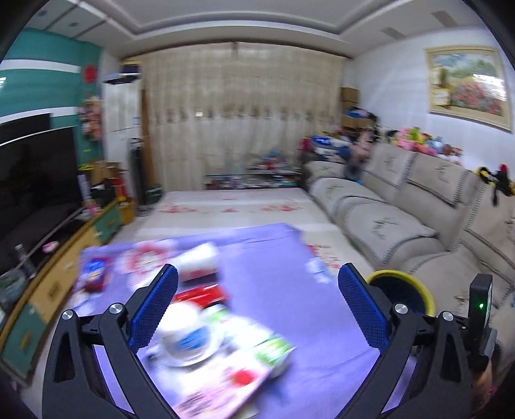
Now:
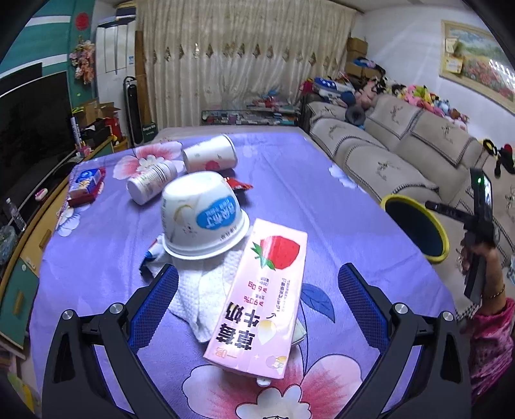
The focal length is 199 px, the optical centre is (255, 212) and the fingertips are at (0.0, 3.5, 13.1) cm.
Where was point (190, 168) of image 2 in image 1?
[182, 275]
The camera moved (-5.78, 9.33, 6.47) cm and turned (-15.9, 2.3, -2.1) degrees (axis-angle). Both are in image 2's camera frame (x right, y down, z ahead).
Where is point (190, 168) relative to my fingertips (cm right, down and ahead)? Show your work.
Same point in image 1: (182, 275)
Lens distortion: too large to triangulate
Depth by eye ≈ 32.2 cm
Right of the camera ≈ -11.2 cm
Down from the camera ≈ -7.5 cm
From the fingertips = (right, down, depth) − fingertips = (-11.2, -7.5, 32.2) − (0.0, 3.5, 13.1) = (-11.2, -11.0, 19.1) cm
Would closing now pinch that exact spot? no
